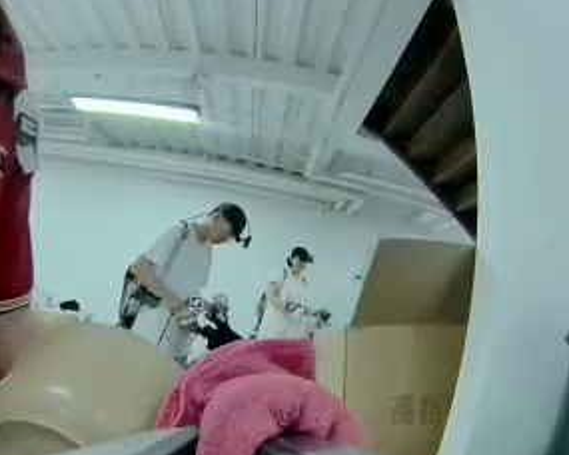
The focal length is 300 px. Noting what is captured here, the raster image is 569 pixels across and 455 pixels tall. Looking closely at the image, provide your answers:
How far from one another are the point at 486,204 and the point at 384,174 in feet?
8.14

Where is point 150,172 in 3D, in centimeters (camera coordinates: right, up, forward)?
(-164.1, 73.0, 354.0)

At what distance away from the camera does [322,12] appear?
5.799 ft

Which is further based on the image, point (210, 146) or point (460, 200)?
point (210, 146)

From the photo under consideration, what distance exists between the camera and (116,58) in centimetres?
214.9

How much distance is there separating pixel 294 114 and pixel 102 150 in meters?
2.34

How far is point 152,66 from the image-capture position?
215.3 centimetres

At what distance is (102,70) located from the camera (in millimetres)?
2187

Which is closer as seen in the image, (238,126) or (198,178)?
(238,126)

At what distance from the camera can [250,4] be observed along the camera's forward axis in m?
1.76

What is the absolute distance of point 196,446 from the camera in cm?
8.1

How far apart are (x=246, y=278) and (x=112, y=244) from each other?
168.0cm

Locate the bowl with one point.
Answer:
[72, 394]

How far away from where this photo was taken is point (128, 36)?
202.8 cm

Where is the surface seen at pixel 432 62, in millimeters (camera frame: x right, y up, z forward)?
(907, 1000, 1725)

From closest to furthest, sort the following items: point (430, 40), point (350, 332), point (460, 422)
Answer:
point (460, 422), point (350, 332), point (430, 40)

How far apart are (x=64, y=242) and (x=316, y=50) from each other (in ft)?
11.29

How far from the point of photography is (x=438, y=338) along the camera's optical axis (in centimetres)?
82.8

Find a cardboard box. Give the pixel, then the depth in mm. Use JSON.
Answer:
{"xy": [408, 330], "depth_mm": 823}
